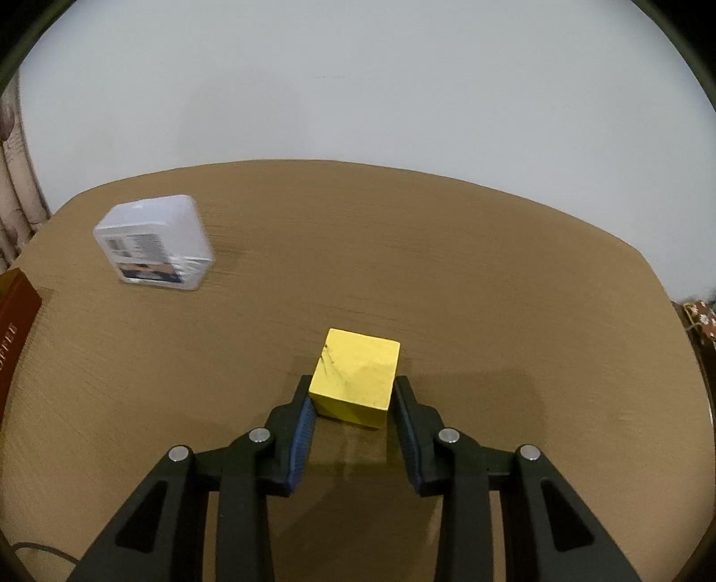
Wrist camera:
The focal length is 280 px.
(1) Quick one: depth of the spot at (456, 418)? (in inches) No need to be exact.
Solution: approximately 4 in
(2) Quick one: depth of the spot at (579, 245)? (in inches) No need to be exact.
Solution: approximately 9 in
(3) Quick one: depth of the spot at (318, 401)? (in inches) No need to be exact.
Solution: approximately 4 in
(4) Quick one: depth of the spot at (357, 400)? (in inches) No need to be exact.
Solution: approximately 4 in
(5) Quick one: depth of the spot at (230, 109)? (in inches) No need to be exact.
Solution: approximately 9 in
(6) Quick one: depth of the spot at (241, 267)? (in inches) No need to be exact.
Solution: approximately 7 in
